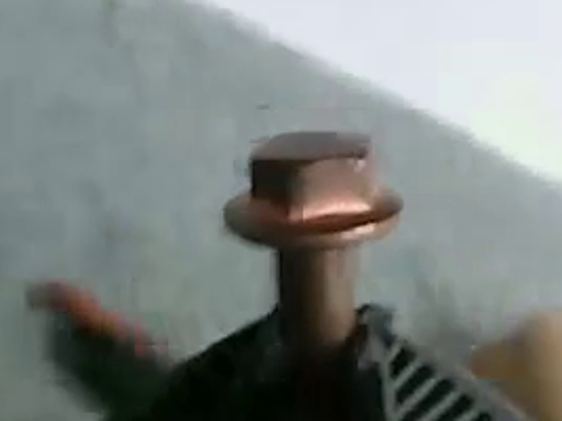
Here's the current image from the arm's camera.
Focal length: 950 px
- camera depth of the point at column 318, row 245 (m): 0.12
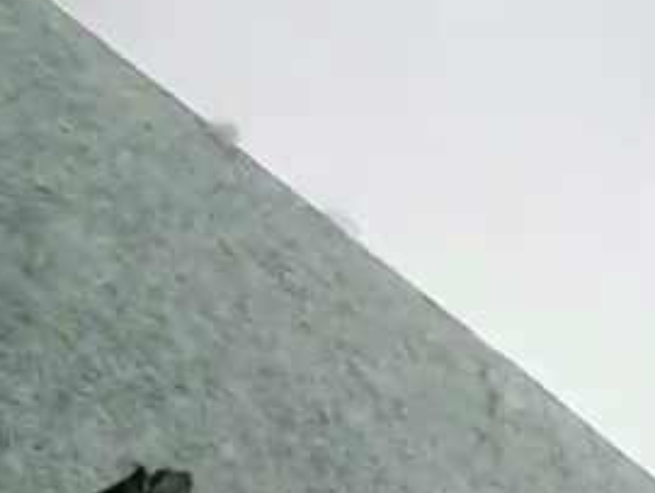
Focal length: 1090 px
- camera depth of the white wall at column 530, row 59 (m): 0.43
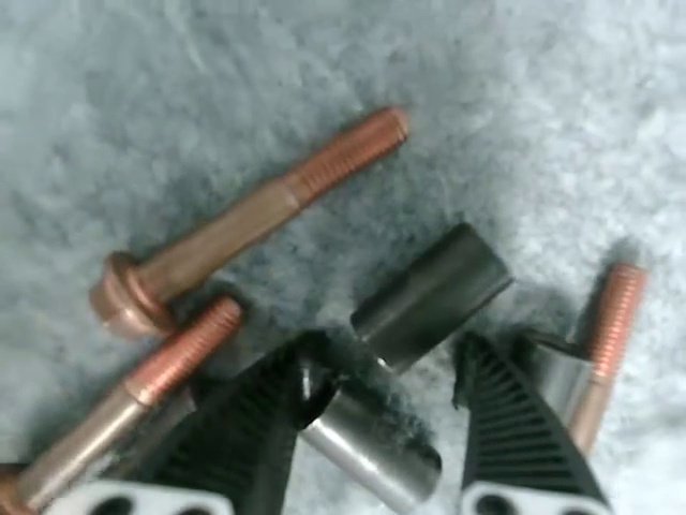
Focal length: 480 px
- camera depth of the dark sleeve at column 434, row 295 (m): 0.10
